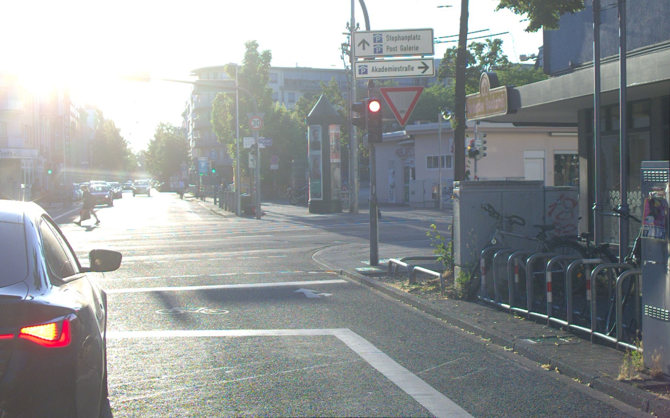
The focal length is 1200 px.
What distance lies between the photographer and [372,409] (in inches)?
326

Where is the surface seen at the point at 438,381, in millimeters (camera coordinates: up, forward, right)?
(-1383, 9402, 832)

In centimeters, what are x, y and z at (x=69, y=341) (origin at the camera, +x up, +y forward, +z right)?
(-56, 493, -109)

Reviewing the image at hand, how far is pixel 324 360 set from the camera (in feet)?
34.8

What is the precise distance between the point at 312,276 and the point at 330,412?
11919mm

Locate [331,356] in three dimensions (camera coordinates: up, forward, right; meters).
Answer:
(-1.38, 10.90, -0.01)

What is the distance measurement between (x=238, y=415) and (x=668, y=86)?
36.6 feet

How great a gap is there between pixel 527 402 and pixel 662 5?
13.6 metres

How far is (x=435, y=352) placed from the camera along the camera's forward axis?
36.5 feet

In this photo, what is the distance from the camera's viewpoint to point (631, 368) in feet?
31.2

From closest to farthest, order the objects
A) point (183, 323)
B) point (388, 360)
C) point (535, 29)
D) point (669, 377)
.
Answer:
point (669, 377)
point (388, 360)
point (183, 323)
point (535, 29)

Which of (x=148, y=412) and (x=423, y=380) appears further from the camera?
(x=423, y=380)

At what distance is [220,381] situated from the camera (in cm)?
945

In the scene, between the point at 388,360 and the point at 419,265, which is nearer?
the point at 388,360

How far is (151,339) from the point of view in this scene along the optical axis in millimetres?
11960

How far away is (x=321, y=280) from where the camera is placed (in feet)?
63.5

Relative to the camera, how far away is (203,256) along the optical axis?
2560 centimetres

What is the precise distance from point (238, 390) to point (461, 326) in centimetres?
481

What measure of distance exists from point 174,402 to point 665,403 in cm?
343

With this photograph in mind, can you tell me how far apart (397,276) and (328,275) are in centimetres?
134

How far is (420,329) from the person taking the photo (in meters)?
12.9

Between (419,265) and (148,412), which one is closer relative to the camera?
(148,412)

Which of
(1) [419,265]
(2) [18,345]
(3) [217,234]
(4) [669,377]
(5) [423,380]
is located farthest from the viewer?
(3) [217,234]
